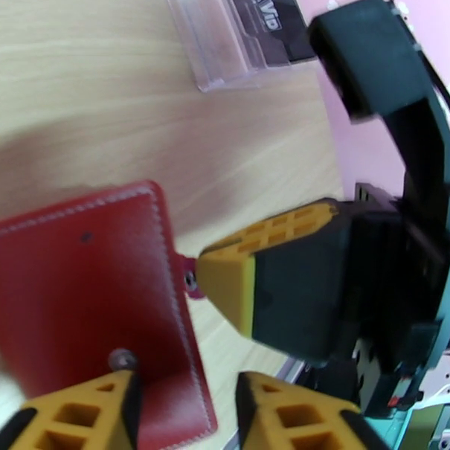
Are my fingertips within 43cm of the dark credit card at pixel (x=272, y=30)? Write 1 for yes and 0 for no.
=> 1
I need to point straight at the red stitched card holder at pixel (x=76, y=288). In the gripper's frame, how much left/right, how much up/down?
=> left by 3.7cm / up by 2.3cm
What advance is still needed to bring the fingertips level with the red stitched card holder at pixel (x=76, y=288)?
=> 1.9cm
